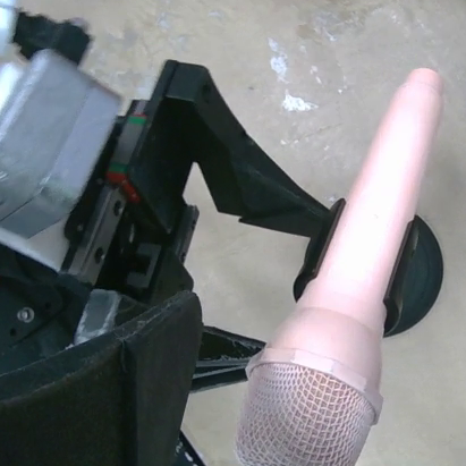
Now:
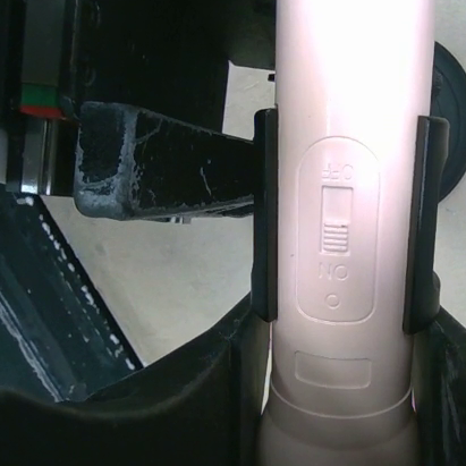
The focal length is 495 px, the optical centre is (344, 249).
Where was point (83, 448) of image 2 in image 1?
on the gripper
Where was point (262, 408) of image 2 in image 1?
moved
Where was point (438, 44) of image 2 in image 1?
hidden
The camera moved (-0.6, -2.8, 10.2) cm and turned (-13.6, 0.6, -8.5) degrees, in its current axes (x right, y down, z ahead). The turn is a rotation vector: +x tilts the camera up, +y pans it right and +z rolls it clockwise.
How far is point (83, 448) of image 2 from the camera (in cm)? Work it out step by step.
In image 1: it moves with the camera, so can't triangulate
Depth ≈ 4.7 cm
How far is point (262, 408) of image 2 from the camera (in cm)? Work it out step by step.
In image 1: it moved, so can't triangulate
Depth ≈ 12.2 cm
